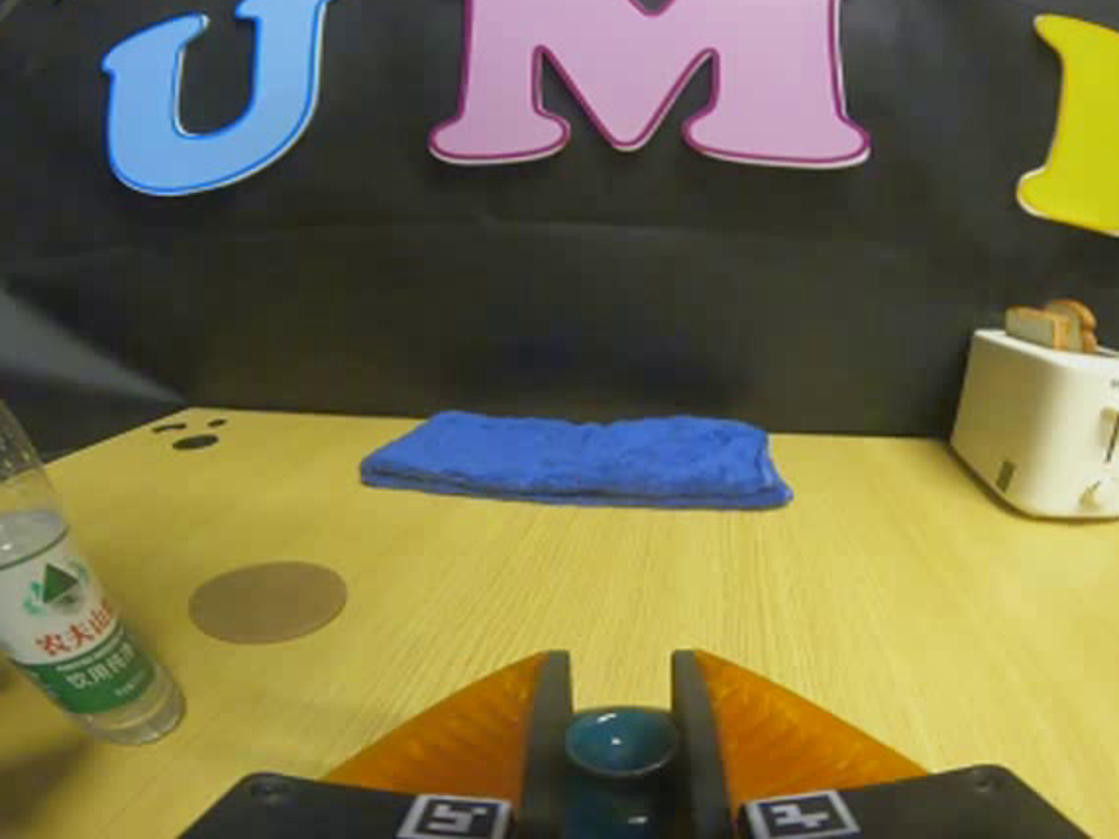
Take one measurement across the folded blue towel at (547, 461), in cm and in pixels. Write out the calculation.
True size ≈ 37.9 cm
Edges: (366, 458), (774, 465)
Size in pixels = √((774 - 366)² + (465 - 458)²) = 408 px
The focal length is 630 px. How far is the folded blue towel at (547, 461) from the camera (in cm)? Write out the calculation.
Distance from the camera = focal length × true size / size in pixels = 630 × 37.9 / 408 = 58.5 cm
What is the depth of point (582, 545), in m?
0.448
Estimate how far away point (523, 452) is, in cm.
58.9
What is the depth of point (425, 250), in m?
0.622
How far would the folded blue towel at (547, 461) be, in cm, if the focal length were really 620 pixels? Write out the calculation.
Distance from the camera = focal length × true size / size in pixels = 620 × 37.9 / 408 = 57.6 cm
